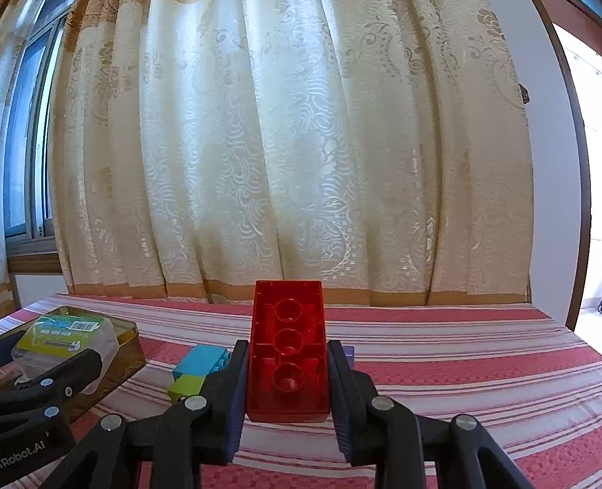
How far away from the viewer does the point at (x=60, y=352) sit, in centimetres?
11.9 centimetres

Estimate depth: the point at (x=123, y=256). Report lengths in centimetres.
52.7 centimetres

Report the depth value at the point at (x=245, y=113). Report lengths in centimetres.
44.6 centimetres

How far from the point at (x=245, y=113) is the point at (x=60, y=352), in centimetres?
44.1 centimetres

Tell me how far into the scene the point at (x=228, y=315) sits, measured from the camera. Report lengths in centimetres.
46.4 centimetres

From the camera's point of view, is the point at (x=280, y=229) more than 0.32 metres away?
yes

